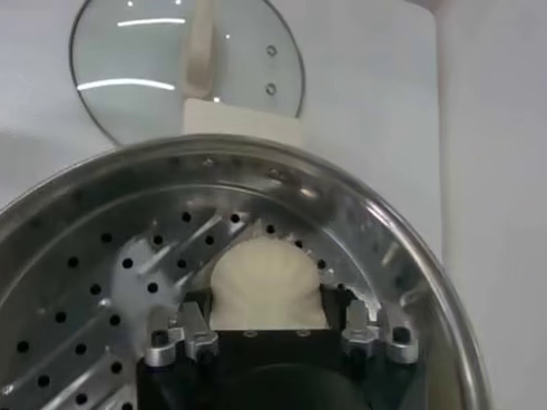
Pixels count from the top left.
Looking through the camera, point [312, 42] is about 51 centimetres away.
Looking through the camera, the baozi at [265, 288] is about 22 centimetres away.
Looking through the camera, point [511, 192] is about 44 centimetres away.
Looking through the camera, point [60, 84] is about 39 centimetres away.
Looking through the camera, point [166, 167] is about 23 centimetres away.
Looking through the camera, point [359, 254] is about 27 centimetres away.
